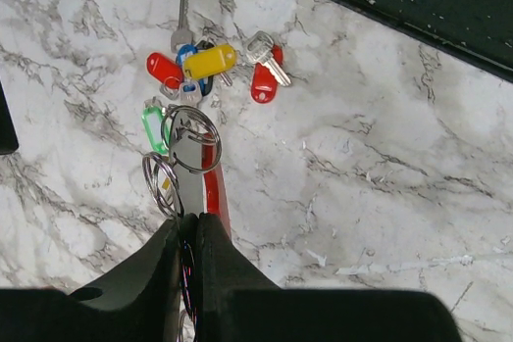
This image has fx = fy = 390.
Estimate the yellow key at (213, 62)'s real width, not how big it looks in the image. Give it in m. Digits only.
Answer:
0.022
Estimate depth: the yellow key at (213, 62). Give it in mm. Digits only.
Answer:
334
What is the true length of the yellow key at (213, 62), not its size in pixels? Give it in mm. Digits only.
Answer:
47
